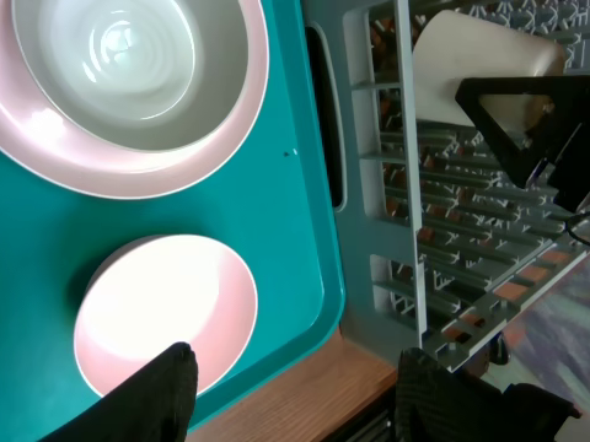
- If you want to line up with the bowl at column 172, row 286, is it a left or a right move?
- Left, that's it.
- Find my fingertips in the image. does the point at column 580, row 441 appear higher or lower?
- In the image, the point at column 580, row 441 appears lower than the fingertips.
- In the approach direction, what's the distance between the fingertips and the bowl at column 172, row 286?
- That'd be 0.18 meters.
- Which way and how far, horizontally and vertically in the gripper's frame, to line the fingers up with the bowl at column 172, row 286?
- Move 0.09 meters to the left and 0.10 meters down.
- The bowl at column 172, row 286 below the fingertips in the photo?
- No.
